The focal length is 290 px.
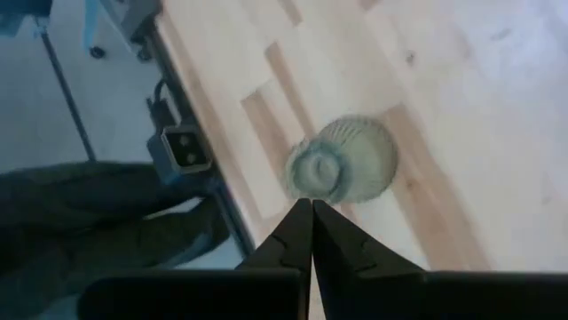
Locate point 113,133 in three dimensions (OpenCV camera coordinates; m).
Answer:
(-0.965, -0.159, 1.618)

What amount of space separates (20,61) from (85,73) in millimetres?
730

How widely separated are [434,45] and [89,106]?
1970 millimetres

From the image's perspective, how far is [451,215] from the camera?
0.673ft

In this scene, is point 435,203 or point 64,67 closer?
point 435,203

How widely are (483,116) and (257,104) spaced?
17.5 centimetres

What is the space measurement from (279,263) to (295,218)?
0.083 feet

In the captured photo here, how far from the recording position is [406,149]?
0.214 metres

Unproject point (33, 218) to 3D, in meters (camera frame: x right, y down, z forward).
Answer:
(-0.516, 0.115, 0.589)

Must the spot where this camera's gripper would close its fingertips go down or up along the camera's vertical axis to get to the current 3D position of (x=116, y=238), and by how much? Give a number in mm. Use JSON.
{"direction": "down", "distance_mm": 166}

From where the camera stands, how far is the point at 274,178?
0.264 metres

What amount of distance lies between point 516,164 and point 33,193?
801mm

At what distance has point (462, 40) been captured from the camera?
0.631 feet

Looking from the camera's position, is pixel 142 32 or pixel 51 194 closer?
pixel 142 32

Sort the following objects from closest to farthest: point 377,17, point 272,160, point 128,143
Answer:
point 377,17 → point 272,160 → point 128,143

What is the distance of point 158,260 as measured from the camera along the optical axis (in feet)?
2.447

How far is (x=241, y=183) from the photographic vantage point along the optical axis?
28.0 cm

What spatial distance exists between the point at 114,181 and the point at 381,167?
2.368 ft

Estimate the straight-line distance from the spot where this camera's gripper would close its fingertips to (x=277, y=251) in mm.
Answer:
46

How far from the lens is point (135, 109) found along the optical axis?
1.517 meters

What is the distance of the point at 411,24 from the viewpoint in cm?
20.5

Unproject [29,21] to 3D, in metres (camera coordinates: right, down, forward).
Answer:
(-0.963, -0.529, 1.087)

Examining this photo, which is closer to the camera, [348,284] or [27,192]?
[348,284]

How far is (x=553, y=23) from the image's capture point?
0.172 meters

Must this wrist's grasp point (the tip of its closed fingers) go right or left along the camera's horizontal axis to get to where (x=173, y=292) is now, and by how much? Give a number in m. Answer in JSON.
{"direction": "left", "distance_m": 0.024}

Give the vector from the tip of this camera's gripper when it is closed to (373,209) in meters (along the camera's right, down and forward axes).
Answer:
(0.060, 0.019, 0.120)

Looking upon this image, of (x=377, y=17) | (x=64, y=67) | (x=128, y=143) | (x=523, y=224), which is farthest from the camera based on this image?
(x=64, y=67)
